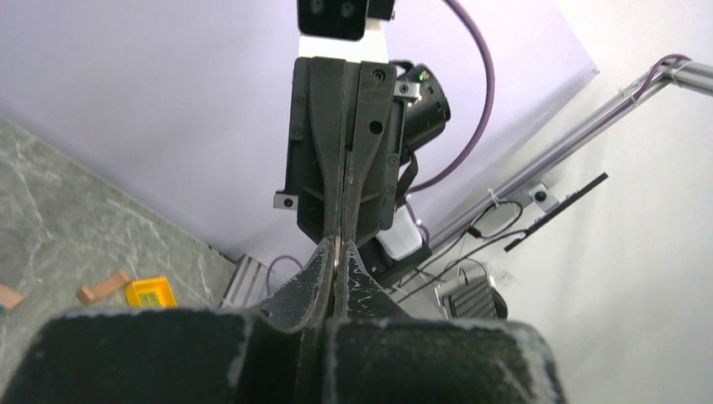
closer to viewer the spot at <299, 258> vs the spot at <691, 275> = spot at <299, 258>
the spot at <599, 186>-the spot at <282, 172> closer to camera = spot at <282, 172>
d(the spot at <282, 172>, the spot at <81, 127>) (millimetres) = 426
